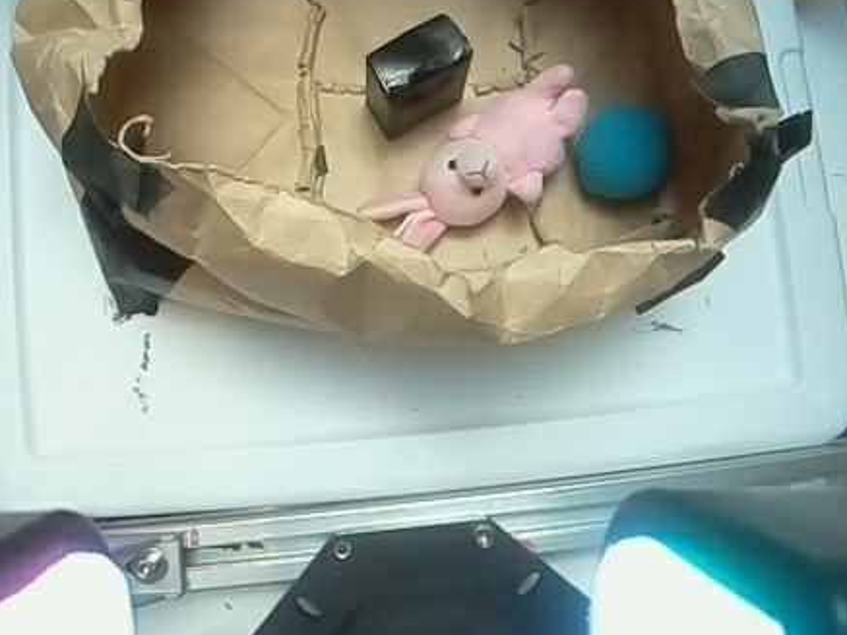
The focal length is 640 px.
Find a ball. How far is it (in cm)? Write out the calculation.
Position in the image: (625, 150)
Edge pixels: (576, 153), (671, 153)
Apparent size = 671 - 576 = 95 px
Real size ≈ 3.9 cm
Depth = focal length * real size / apparent size = 640 * 3.9 / 95 = 26.3 cm
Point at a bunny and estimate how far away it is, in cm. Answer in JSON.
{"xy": [479, 171], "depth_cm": 26.4}
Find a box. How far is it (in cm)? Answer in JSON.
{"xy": [415, 72], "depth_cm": 26.1}
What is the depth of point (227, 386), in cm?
28.4
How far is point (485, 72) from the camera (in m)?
0.292
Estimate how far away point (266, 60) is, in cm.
29.7
